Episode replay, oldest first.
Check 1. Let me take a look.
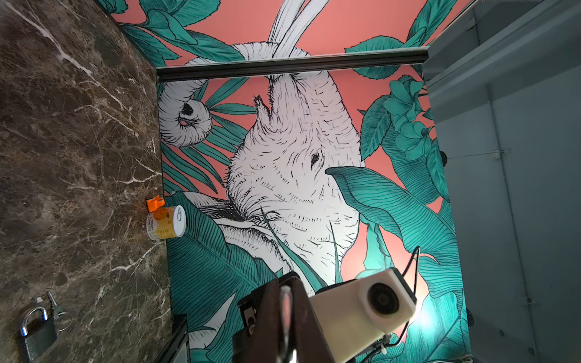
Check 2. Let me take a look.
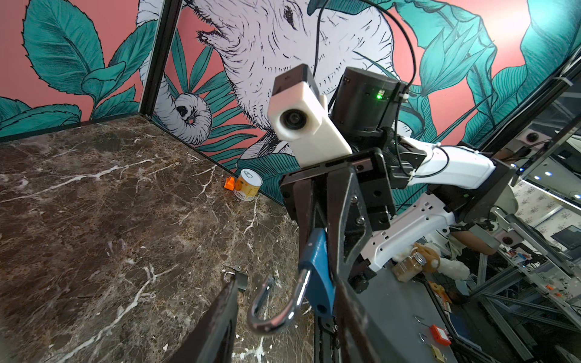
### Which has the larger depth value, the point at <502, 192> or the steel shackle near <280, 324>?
the point at <502, 192>

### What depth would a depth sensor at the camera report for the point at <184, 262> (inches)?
roughly 15.8 inches

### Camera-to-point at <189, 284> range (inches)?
roughly 14.8 inches

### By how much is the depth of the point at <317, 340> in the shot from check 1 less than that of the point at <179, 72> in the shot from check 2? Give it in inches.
24.7 inches

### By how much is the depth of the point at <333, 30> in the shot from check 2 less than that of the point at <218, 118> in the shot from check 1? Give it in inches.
4.9 inches

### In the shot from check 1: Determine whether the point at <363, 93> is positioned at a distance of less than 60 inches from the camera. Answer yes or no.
yes

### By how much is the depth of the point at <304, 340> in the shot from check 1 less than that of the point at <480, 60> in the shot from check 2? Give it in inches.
19.4 inches

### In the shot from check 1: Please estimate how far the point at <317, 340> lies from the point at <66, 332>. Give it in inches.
roughly 16.2 inches

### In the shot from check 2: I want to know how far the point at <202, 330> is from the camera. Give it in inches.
roughly 2.6 inches

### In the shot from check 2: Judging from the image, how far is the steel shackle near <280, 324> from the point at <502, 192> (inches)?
roughly 17.6 inches

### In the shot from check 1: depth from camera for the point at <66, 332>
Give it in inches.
roughly 11.0 inches

